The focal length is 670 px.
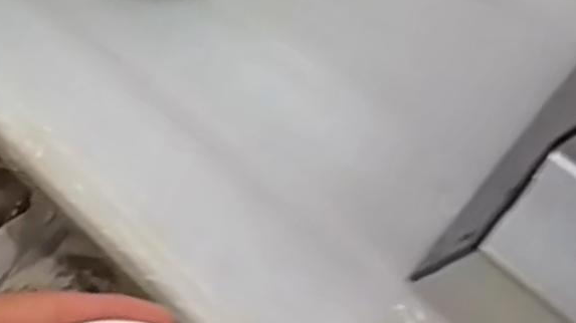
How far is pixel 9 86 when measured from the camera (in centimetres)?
33.3

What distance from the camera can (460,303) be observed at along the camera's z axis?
33.1cm

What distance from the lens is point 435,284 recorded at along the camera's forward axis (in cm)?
33.3

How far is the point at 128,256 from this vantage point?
0.32 metres

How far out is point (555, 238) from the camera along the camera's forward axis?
0.27 metres

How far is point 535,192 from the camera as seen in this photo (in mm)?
278

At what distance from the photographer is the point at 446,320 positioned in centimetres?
33.1

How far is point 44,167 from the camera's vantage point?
32.4 centimetres

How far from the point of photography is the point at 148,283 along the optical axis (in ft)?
1.03
